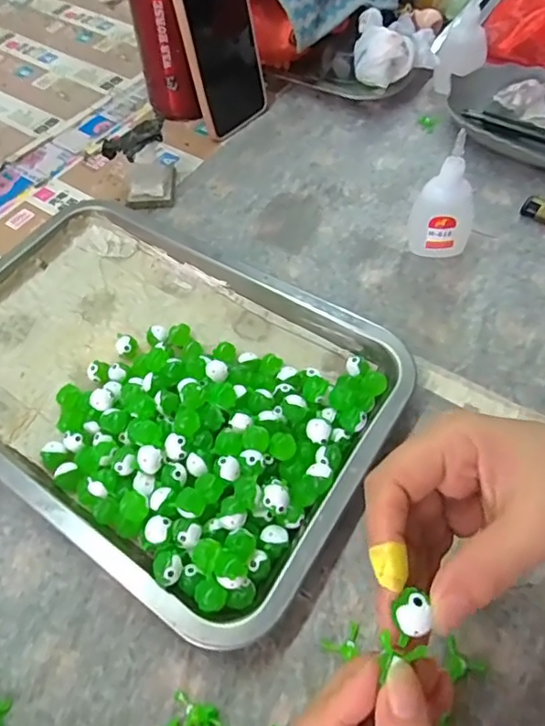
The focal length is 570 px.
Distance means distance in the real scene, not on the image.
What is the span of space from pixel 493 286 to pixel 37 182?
1.326 ft

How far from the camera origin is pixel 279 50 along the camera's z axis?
0.54 meters

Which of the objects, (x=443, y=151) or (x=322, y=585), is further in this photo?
(x=443, y=151)

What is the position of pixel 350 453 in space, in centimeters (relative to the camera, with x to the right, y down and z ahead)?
(4.5, 5.0, 34.3)

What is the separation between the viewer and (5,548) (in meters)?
0.33

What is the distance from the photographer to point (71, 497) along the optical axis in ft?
1.10

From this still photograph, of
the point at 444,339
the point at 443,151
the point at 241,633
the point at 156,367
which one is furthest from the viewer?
the point at 443,151

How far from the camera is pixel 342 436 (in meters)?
0.35

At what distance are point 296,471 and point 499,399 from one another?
0.14 metres

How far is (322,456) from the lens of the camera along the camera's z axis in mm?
337

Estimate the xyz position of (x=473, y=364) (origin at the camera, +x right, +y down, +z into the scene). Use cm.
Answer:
(13.1, -0.1, 38.8)

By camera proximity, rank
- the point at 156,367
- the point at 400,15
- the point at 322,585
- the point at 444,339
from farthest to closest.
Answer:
the point at 400,15 → the point at 444,339 → the point at 156,367 → the point at 322,585

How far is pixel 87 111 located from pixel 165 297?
0.28 m

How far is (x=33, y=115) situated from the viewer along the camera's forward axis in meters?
0.56

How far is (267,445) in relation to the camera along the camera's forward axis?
33.3 cm

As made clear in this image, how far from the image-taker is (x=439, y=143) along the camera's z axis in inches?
20.12

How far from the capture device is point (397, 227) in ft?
1.50

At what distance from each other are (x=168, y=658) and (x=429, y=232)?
0.32m

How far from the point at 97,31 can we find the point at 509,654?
0.73 meters

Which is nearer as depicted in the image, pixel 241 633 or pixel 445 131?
pixel 241 633

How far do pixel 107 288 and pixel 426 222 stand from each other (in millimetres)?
246

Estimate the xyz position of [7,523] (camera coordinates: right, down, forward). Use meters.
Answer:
(-0.155, 0.092, 0.336)

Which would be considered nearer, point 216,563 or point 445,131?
point 216,563
